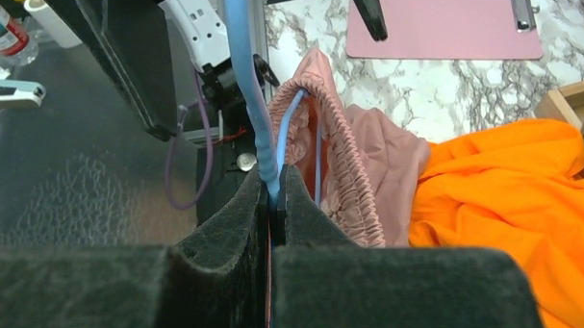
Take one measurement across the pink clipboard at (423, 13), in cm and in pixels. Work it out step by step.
Physical size ≈ 30.7 cm
Endpoints: (349, 13), (532, 13)
Apparent size = 532 - 349 = 183 px
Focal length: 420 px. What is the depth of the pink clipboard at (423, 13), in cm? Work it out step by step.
Distance = focal length * physical size / apparent size = 420 * 30.7 / 183 = 70.5 cm
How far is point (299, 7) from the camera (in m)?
0.788
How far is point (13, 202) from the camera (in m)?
0.649
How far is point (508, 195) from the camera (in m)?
0.453
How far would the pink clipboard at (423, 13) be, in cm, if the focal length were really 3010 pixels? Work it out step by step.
Distance = focal length * physical size / apparent size = 3010 * 30.7 / 183 = 505.0 cm
